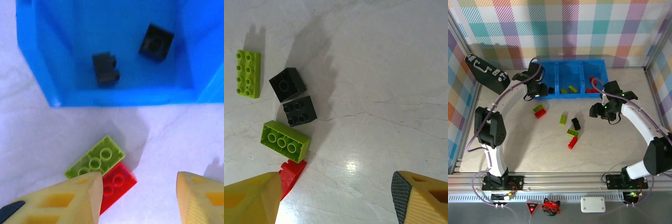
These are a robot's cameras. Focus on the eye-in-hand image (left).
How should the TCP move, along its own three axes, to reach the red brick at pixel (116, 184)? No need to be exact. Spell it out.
Left by three centimetres, down by nine centimetres and forward by eight centimetres.
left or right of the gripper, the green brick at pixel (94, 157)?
Left.
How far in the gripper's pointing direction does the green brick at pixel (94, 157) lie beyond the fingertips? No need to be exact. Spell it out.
Ten centimetres.
